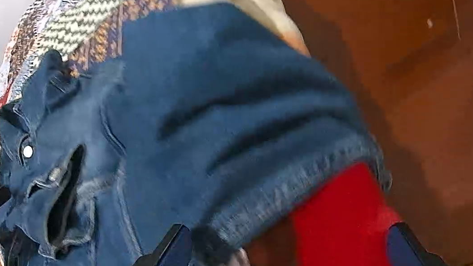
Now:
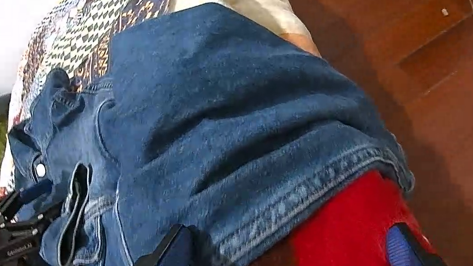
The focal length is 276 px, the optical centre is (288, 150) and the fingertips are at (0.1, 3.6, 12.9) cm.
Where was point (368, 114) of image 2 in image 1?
[355, 114]
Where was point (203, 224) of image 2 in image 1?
[213, 201]
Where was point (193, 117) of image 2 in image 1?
[206, 104]
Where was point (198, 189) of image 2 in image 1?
[209, 169]
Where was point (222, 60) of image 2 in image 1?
[235, 55]
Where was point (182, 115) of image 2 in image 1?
[197, 102]
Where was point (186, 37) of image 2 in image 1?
[200, 31]
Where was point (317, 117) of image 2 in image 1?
[315, 111]
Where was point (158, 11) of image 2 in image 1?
[163, 3]
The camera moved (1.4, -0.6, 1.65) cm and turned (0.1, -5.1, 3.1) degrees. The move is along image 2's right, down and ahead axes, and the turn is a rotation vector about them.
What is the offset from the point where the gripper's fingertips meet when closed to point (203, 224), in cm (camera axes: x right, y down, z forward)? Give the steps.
Same point in image 1: (213, 201)
Lens distortion: small
Without the rotation = (213, 201) rotated by (-0.1, 5.1, -3.1) degrees = (242, 204)
Parallax in x = 242 - 203 = 39 px
Pixels from centre = 242 - 288 = -46 px
Depth = (focal length · move right - pixels from centre · move ahead) / parallax = (276 · 1.4 - (-46) · 1.65) / 39 = (386.4 - (-75.9)) / 39 = 462.3 / 39 = 11.9 cm
Right of the camera ≈ -3.9 cm
Down from the camera ≈ 3.4 cm
From the fingertips = (right, down, depth) - fingertips = (-3.9, 3.4, 11.9) - (0.1, 3.6, 12.9) = (-4.0, -0.2, -1.0) cm
Between the fingers? maybe
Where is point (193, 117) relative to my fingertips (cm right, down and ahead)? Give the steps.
Same point in image 1: (206, 104)
Lens distortion: small
Without the rotation = (206, 104) rotated by (-0.1, 5.1, -3.1) degrees = (230, 109)
Parallax in x = 230 - 193 = 37 px
Pixels from centre = 230 - 288 = -58 px
Depth = (focal length · move right - pixels from centre · move ahead) / parallax = (276 · 1.4 - (-58) · 1.65) / 37 = (386.4 - (-95.7)) / 37 = 482.1 / 37 = 13.0 cm
Right of the camera ≈ -4.7 cm
Down from the camera ≈ -1.6 cm
From the fingertips = (right, down, depth) - fingertips = (-4.7, -1.6, 13.0) - (0.1, 3.6, 12.9) = (-4.8, -5.2, 0.1) cm
Between the fingers? no
